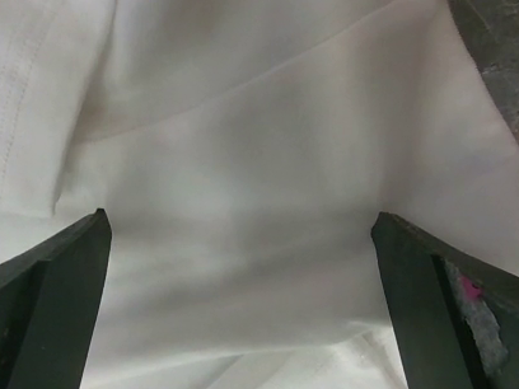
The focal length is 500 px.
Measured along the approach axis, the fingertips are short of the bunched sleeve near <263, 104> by 20 mm.
